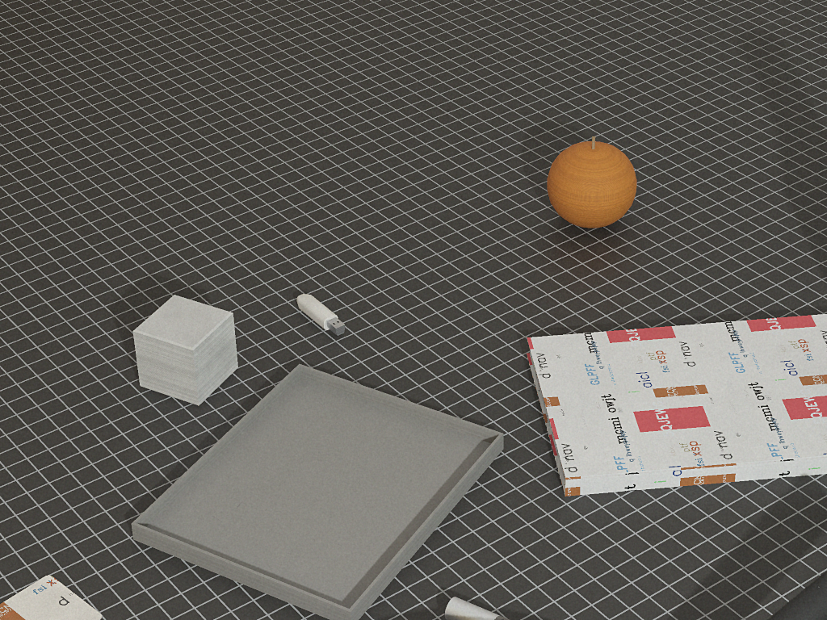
Query: How much distance separates the camera from the tray at 321,492 in meters?
Result: about 1.2 metres
Query: Tell me the distance between the spot at 378,541 and the spot at 803,160. Give it in meters.
Result: about 0.6 metres
Query: i need the depth for the spot at 378,541
Give it in meters.
Result: about 1.1 metres
Query: Pick the farther one: the spot at 28,11 or the plug at 320,314.
Result: the spot at 28,11
Query: From the camera's point of view, is the cube at 186,349 or the spot at 803,160 farther away?
Result: the spot at 803,160
Query: Depth estimate for the spot at 754,395, please. Give it in meters.
Result: about 1.2 metres
Query: Report the depth value at the spot at 773,405. Give it in meters.
Result: about 1.2 metres
Query: how far is it the plug at 320,314 to the tray at 321,492
Give it in meters.
Result: about 0.2 metres
